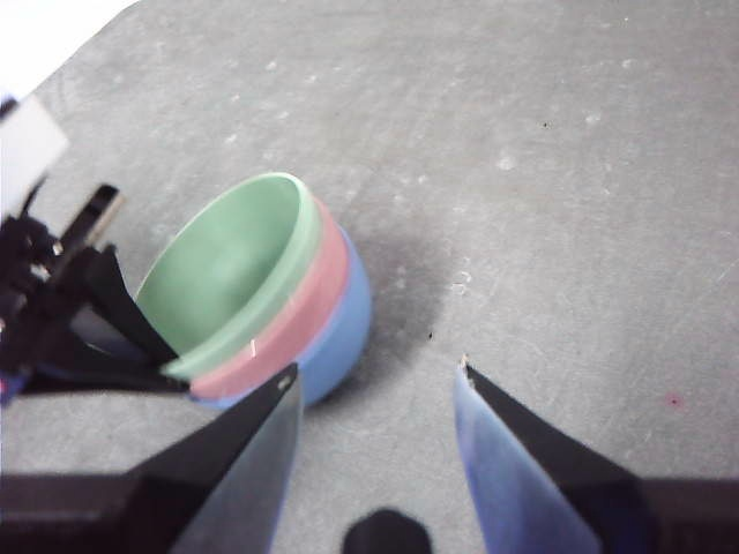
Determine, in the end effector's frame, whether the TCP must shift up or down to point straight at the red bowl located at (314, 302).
down
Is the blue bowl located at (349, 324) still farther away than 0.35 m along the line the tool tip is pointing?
No
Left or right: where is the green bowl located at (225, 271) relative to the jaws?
left
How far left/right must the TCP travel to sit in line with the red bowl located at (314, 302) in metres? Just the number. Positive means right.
-0.035
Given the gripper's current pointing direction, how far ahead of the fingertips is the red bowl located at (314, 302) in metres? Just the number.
0.148
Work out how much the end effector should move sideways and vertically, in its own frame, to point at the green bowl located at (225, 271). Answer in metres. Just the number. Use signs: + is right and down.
(-0.112, 0.063)
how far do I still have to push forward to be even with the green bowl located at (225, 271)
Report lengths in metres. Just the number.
0.242
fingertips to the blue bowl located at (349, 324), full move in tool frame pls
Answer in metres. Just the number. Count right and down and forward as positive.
(-0.017, 0.067, 0.163)
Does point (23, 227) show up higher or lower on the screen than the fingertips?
Higher
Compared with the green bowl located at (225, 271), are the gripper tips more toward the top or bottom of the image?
Bottom
